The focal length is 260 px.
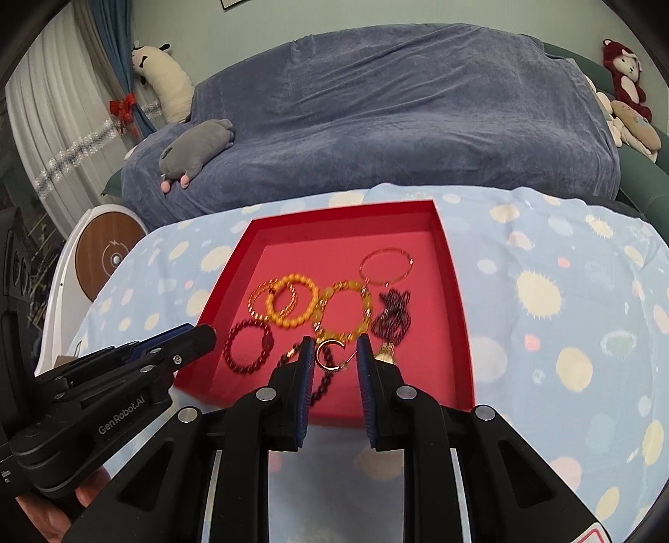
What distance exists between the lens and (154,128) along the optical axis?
120.8 cm

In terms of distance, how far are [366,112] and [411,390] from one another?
112.6 cm

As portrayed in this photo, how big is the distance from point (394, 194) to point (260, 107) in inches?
45.64

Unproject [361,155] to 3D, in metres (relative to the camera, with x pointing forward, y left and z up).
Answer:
(0.759, -0.083, 0.403)

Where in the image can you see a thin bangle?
(386, 266)

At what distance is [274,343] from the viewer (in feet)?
0.840

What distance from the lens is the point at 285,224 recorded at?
34.2cm

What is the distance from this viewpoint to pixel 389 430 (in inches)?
2.59

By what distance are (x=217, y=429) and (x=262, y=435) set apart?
1.6 cm

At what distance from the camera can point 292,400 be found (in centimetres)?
7.7

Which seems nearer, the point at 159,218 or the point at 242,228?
the point at 242,228

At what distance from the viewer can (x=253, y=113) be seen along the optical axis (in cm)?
112.5

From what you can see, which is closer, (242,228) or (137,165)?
(242,228)

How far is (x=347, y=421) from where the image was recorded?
18.7cm

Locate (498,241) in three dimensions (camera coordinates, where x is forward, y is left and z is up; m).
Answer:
(0.281, -0.206, 0.051)

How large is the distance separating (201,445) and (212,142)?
1312 millimetres

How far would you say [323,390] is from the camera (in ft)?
0.688
